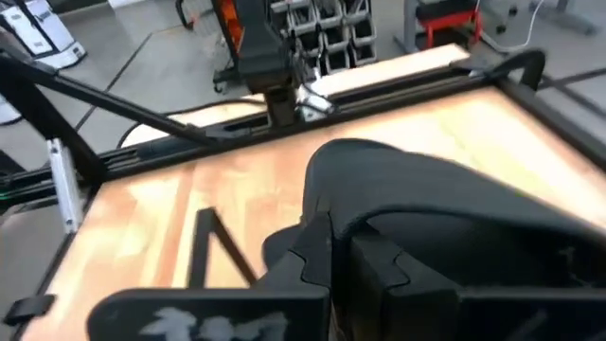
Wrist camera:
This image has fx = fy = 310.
When pixel [74, 138] and pixel [154, 18] are compared by camera distance, the farther is pixel [154, 18].
From the look of it, pixel [311, 14] is 197.7 cm from the camera.
From the look of it, pixel [411, 112] is 52.6 cm from the camera.
Pixel [428, 87] is at a depth of 53.7 cm.
